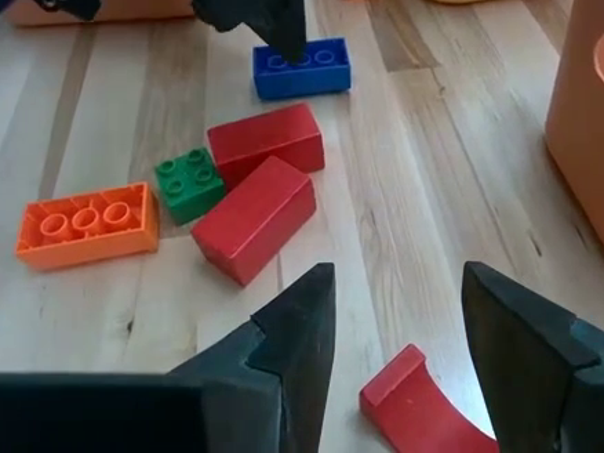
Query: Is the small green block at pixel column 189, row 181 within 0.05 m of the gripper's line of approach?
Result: nope
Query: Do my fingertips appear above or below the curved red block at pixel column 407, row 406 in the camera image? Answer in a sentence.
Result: In the camera image, the fingertips are above the curved red block at pixel column 407, row 406.
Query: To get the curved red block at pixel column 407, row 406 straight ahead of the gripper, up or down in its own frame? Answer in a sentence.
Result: In gripper coordinates, the vertical direction toward the curved red block at pixel column 407, row 406 is down.
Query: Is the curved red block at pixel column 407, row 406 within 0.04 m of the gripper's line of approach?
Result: nope
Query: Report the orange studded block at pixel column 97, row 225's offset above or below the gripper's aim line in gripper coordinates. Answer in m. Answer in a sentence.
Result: For the arm to point straight at the orange studded block at pixel column 97, row 225, its up/down shift in the gripper frame is 0.033 m down.
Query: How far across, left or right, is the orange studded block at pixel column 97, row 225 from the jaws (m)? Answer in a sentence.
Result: The TCP must translate sideways to align with the orange studded block at pixel column 97, row 225, by 0.143 m to the left.
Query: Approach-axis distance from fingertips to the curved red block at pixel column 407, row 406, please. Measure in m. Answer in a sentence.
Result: Moving straight along its axis, the tool tip reaches the level of the curved red block at pixel column 407, row 406 after 0.047 m.
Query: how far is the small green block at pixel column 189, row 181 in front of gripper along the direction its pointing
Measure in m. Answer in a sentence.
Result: The approach-axis offset between the TCP and the small green block at pixel column 189, row 181 is 0.142 m.
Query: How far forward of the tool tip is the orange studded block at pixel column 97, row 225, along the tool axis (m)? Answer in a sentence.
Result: Projected onto the approach axis, the distance from the fingertips to the orange studded block at pixel column 97, row 225 comes to 0.116 m.
